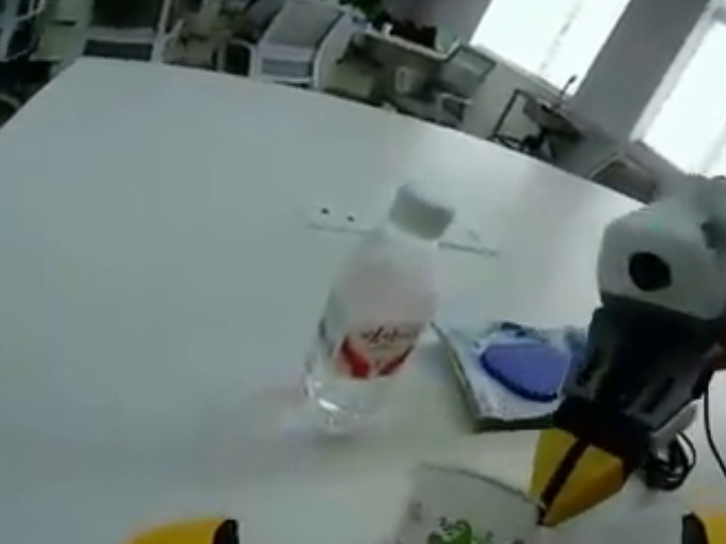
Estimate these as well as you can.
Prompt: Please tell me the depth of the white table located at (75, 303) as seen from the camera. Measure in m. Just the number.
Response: 0.320

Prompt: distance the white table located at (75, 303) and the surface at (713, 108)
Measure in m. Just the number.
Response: 3.019

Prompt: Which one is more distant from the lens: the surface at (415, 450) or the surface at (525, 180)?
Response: surface at (525, 180)

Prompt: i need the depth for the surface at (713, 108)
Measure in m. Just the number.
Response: 2.038

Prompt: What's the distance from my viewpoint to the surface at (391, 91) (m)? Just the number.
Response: 3.341

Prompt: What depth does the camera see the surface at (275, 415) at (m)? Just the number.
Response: 0.306

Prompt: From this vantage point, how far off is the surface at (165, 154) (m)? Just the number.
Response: 0.557

